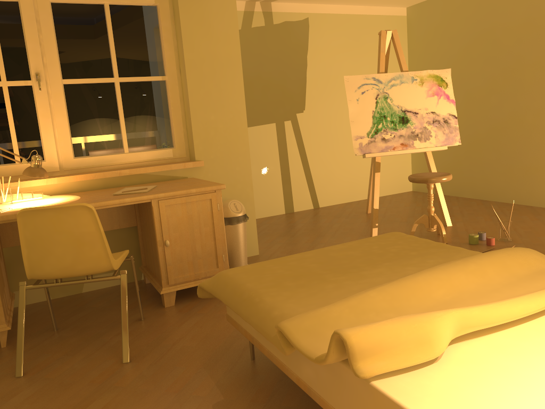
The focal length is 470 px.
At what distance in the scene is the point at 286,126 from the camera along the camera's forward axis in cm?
552

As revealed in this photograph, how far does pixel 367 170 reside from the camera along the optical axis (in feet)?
20.1

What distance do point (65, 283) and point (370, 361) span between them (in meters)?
1.71

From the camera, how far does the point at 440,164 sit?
5977mm

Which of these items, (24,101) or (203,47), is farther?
(203,47)

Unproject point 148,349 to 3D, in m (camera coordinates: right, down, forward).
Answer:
(-0.63, 0.74, 2.40)

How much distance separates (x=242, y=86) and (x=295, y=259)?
6.31 ft

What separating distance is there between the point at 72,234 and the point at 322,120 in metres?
3.98

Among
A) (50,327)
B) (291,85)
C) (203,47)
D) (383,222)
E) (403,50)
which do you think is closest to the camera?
(50,327)

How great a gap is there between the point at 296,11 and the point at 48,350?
14.5 feet

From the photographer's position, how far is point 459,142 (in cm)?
437

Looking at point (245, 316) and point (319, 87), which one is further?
point (319, 87)

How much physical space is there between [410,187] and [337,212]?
61.4 inches

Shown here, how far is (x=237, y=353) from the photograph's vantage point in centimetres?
228

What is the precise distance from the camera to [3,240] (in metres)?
3.05

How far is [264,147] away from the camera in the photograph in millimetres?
5429

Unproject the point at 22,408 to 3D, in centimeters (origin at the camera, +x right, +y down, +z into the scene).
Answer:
(-104, 85, 196)

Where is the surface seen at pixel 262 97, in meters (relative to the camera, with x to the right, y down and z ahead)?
(-0.12, -1.21, 5.34)

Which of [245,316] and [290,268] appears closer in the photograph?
[245,316]

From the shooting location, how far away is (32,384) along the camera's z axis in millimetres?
2155

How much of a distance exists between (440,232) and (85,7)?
10.4ft

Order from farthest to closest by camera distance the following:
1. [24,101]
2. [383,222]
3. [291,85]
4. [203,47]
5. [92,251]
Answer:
1. [291,85]
2. [383,222]
3. [203,47]
4. [24,101]
5. [92,251]

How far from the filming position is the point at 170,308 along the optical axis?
9.62 ft
